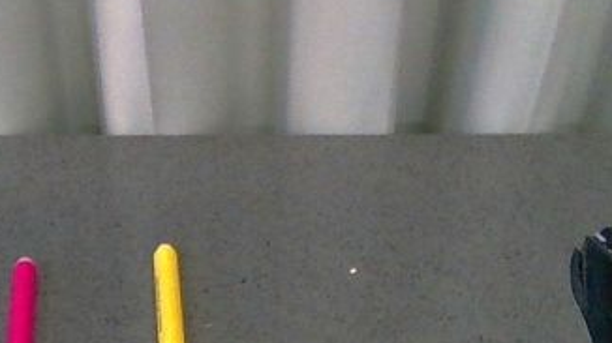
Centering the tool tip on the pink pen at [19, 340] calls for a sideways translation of 11.4 cm left.
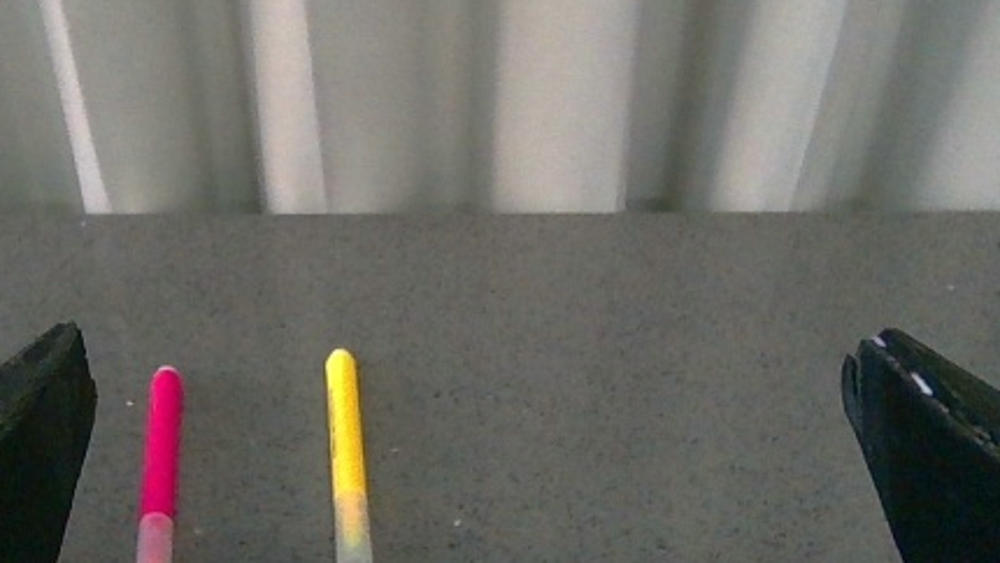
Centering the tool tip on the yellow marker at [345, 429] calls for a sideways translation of 2.7 cm left.
